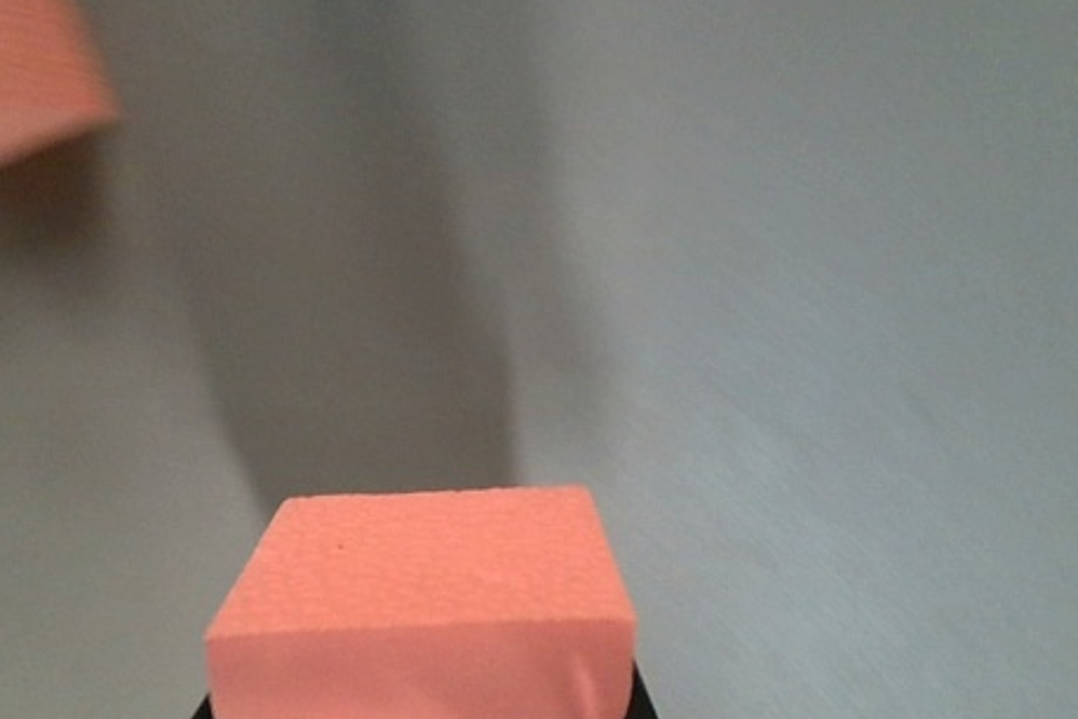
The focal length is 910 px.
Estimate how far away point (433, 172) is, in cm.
22.0
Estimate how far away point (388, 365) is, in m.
0.230
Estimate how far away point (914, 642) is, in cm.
23.4
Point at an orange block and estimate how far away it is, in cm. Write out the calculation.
Pixel: (423, 654)
Edges: (212, 700), (625, 700)
Size in the image = 625 - 212 = 413 px
Physical size ~ 5.7 cm
Distance from the camera = focal length * physical size / size in the image = 910 * 5.7 / 413 = 12.6 cm
